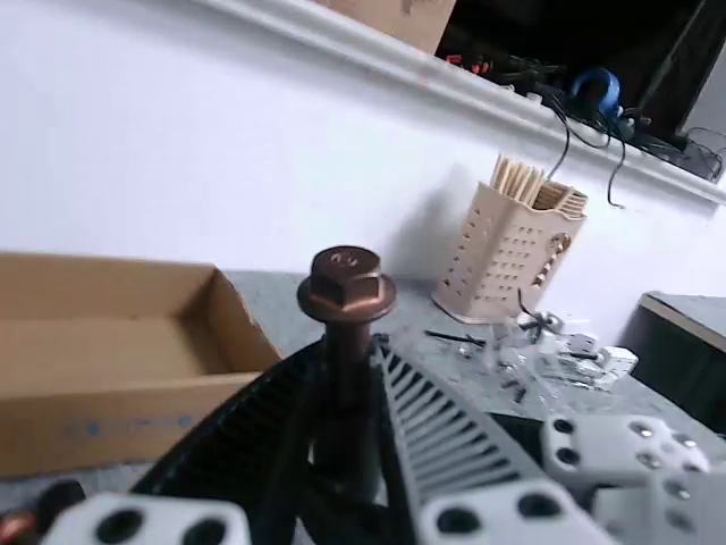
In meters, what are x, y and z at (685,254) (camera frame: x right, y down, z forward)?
(0.721, -0.039, 1.151)

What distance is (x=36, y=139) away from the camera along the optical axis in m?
0.398

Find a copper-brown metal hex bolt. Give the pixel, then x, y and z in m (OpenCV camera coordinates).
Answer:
(345, 296), at (-0.004, 0.005, 0.113)

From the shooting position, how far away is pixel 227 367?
0.359 m

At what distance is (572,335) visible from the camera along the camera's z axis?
1.996 ft

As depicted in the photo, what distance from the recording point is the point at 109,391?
0.787 ft

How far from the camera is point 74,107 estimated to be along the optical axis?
0.402 metres

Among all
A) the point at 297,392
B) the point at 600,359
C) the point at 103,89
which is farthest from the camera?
the point at 600,359

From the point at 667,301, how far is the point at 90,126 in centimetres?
114.6

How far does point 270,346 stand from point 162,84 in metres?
0.256

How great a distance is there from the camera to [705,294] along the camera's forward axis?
1.332 meters

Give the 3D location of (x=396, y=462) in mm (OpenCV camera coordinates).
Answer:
(6, 33, 89)

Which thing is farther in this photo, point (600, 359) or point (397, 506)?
point (600, 359)

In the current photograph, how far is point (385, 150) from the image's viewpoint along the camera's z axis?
2.008 ft

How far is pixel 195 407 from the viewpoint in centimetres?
27.3

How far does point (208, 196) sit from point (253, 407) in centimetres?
43.4

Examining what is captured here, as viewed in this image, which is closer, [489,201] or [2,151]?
[2,151]

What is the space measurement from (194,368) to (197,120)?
0.237m
